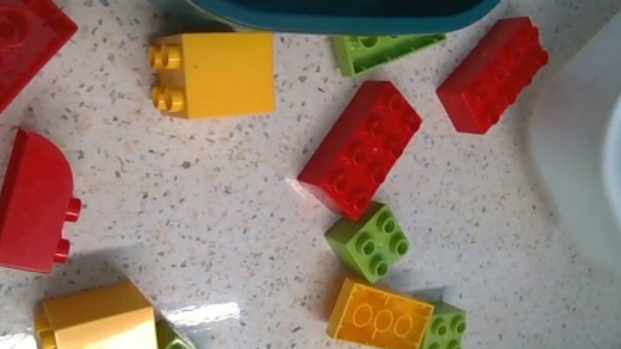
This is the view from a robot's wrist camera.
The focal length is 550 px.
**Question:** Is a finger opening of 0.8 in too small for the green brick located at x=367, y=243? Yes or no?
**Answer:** Yes

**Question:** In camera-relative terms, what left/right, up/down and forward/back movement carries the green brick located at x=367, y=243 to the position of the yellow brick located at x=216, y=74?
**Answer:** 3 in to the left, 3 in up, 3 in back

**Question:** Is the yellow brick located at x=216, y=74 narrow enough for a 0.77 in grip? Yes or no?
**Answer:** No

